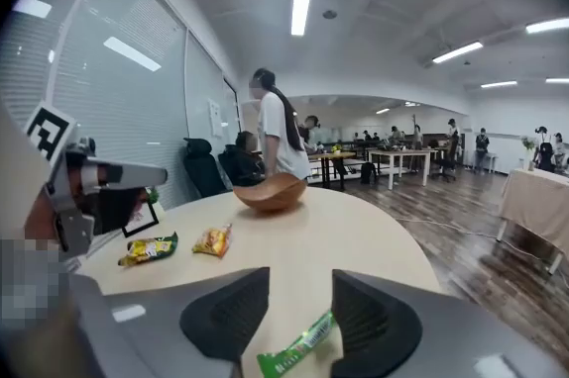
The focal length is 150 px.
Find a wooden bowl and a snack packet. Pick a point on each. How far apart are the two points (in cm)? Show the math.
Wooden bowl: at (280, 193), depth ≈ 38.3 cm
Snack packet: at (213, 241), depth ≈ 26.6 cm
Offset in the image plane ≈ 15.5 cm
Depth offset = 38.3 - 26.6 = 11.7 cm
Straight-line distance = √(offset in the image plane² + depth offset²) = √(15.5² + 11.7²) = 19.4 cm
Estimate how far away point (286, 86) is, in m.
2.822
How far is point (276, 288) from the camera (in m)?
0.196
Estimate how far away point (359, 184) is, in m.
3.192
